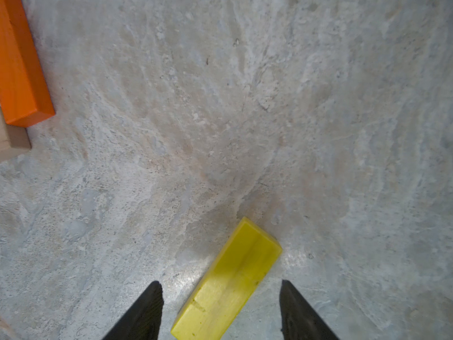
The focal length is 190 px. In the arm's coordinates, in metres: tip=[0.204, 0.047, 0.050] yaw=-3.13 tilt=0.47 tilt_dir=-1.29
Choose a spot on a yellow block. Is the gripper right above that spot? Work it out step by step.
Yellow block: at (251, 250)
Where the gripper would land: (225, 263)
Offset right in the image ≈ 0.017 m
Offset up in the image ≈ 0.009 m
Image right, in the arm's axes = (cos(yaw), sin(yaw)) = (cos(-3.13), sin(-3.13)) = (-1.000, -0.012)
Image up, in the arm's axes = (-sin(yaw), cos(yaw)) = (0.012, -1.000)
Move = offset right × image right + offset up × image up = 0.017 × (-1.000, -0.012) + 0.009 × (0.012, -1.000) = (-0.017, -0.009) m
Target = tip + move = (0.204, 0.047) + (-0.017, -0.009) = (0.187, 0.038) m
Distance to move = √((-0.017)² + (-0.009)²) = 0.019 m
Lined up (within 0.02 m)? 0.019 < 0.02, so yes
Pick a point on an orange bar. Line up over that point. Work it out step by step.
Orange bar: at (0, 17)
Where the gripper would land: (225, 263)
Offset right in the image ≈ -0.161 m
Offset up in the image ≈ 0.158 m
Image right, in the arm's axes = (cos(yaw), sin(yaw)) = (cos(-3.13), sin(-3.13)) = (-1.000, -0.012)
Image up, in the arm's axes = (-sin(yaw), cos(yaw)) = (0.012, -1.000)
Move = offset right × image right + offset up × image up = -0.161 × (-1.000, -0.012) + 0.158 × (0.012, -1.000) = (0.163, -0.156) m
Target = tip + move = (0.204, 0.047) + (0.163, -0.156) = (0.367, -0.109) m
Distance to move = √(0.163² + (-0.156)²) = 0.226 m
Lined up before the move (within 0.02 m)? 0.226 ≥ 0.02, so no
